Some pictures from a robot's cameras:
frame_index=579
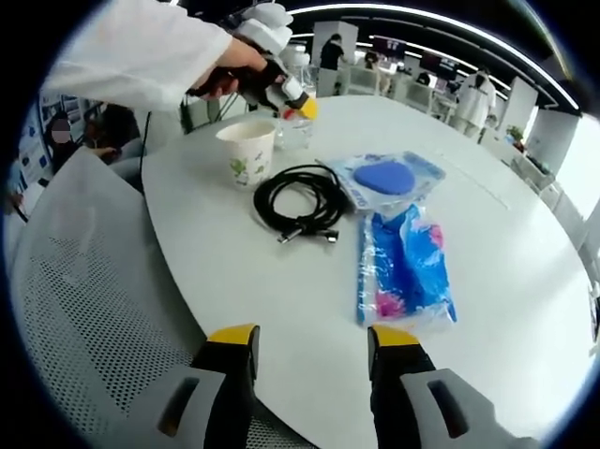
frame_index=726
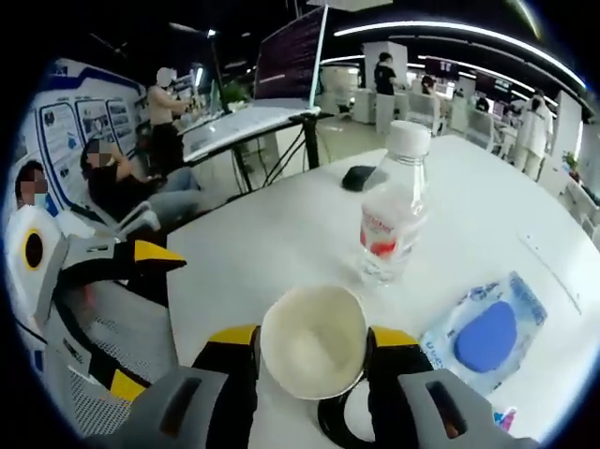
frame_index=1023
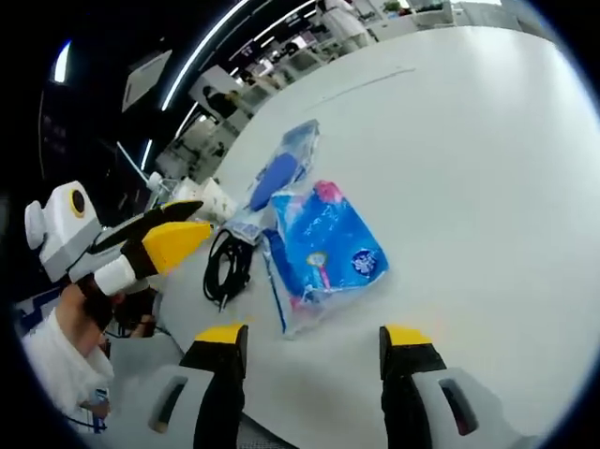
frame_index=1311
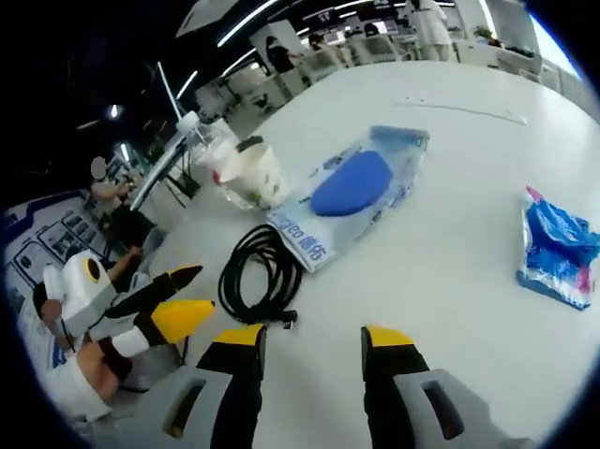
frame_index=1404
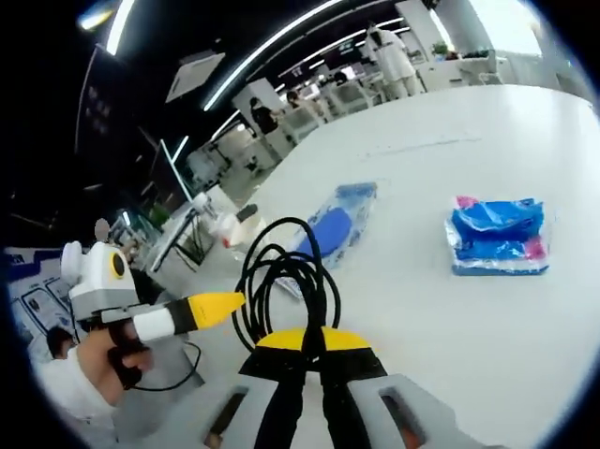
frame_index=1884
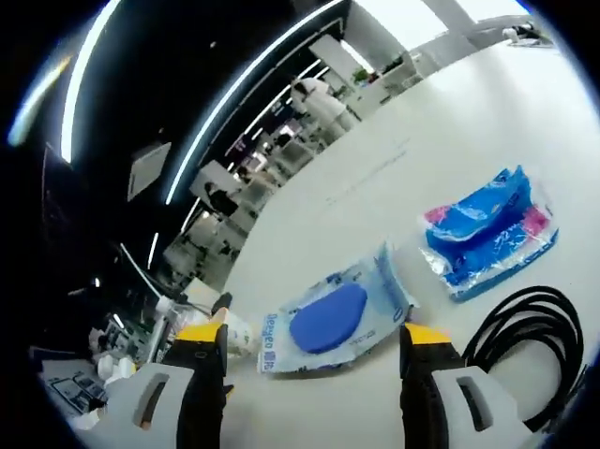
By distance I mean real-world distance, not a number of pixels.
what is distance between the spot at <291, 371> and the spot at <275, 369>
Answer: 2.7 centimeters
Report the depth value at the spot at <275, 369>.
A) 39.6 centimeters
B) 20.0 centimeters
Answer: B
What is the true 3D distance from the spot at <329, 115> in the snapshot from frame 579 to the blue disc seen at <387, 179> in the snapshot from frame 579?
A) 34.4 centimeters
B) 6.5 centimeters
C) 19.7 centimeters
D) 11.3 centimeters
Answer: A
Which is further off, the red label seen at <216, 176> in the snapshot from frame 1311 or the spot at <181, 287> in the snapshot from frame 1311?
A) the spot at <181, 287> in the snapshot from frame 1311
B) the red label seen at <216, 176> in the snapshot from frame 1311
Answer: B
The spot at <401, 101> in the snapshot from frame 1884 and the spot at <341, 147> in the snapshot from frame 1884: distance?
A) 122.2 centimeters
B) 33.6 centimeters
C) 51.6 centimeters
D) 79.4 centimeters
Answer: B
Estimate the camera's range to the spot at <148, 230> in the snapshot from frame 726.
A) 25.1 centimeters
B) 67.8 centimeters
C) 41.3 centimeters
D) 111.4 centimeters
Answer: B
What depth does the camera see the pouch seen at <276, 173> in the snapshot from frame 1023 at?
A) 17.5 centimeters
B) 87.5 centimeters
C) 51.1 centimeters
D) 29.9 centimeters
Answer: D
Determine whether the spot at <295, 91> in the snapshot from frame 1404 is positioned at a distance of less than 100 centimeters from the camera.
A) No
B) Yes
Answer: A
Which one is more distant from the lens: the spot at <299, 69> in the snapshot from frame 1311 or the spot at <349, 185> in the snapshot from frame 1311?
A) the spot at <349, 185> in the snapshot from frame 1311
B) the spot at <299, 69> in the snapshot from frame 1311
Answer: B
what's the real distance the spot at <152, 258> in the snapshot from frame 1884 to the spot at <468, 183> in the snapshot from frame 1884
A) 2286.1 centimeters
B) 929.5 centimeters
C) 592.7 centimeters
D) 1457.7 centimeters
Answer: C
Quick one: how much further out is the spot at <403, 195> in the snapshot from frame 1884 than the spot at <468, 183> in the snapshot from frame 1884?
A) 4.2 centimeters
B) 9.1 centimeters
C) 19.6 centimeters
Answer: B
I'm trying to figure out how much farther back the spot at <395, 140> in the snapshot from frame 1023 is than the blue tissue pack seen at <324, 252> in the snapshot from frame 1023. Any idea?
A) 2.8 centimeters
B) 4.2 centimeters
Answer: A
